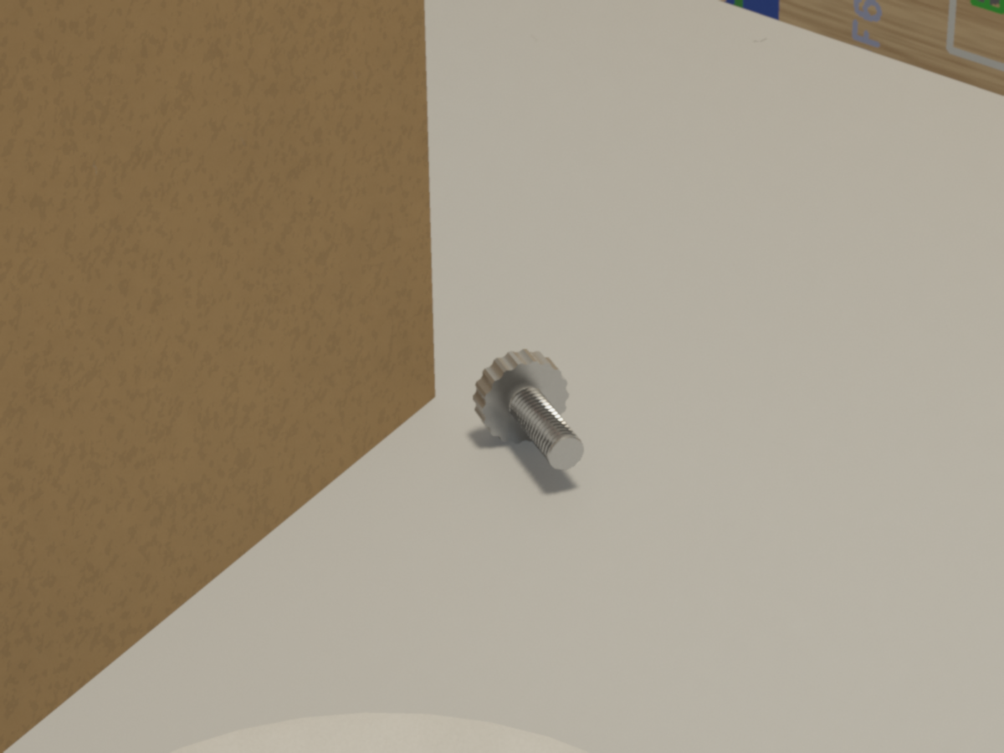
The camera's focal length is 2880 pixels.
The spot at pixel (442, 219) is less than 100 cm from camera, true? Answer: yes
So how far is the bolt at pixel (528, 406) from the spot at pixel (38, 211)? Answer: roughly 17.4 cm
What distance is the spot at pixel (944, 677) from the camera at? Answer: roughly 65.3 cm
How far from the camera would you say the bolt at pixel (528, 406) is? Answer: roughly 72.8 cm
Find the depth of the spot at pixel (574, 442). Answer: roughly 71.5 cm
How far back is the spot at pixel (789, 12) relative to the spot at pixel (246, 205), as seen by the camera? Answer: roughly 38.9 cm
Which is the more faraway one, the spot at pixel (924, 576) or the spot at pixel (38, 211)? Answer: the spot at pixel (924, 576)
